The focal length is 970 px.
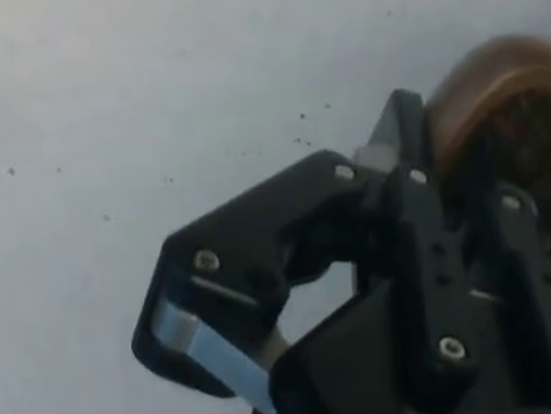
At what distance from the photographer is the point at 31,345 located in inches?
22.79

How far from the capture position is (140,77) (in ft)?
1.510

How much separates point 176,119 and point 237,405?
0.178 meters

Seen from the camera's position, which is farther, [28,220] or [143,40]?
[28,220]

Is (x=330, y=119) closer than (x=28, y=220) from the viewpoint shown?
Yes

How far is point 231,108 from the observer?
45.3cm

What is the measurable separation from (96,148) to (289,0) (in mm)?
131

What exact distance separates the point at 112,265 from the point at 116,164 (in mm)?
64

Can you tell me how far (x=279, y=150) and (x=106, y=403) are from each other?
221mm

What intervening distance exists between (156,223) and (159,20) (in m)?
0.109

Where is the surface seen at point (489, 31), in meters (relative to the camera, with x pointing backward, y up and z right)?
(-0.398, 0.070, 0.086)

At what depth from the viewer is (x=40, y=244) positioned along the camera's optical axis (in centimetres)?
53.4

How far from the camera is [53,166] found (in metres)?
0.503

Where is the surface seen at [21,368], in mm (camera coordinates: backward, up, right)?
(-593, -98, -154)

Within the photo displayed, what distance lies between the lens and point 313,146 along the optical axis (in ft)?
1.477

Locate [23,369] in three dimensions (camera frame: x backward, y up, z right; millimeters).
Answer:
(-592, -99, -153)

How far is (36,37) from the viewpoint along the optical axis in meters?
0.466

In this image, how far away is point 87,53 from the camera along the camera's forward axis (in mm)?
462

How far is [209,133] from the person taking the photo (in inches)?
18.27

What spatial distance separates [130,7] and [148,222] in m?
0.113
